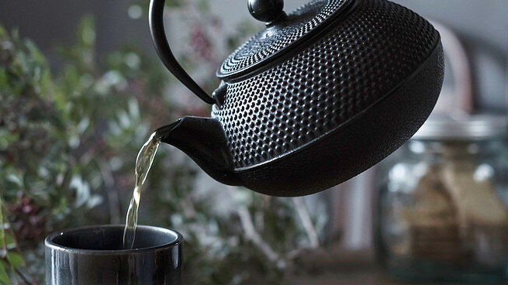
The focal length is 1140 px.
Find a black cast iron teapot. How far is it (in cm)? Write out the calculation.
Pixel: (305, 83)
Edge pixels: (183, 83), (441, 76)
Apparent size = √((441 - 183)² + (83 - 76)²) = 258 px
Real size ≈ 14.6 cm
Depth = focal length · real size / apparent size = 1140 · 14.6 / 258 = 64.5 cm
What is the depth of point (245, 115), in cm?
64.6
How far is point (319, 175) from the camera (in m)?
0.65
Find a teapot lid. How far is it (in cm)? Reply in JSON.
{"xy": [283, 29], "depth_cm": 66.7}
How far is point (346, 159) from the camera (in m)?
0.64
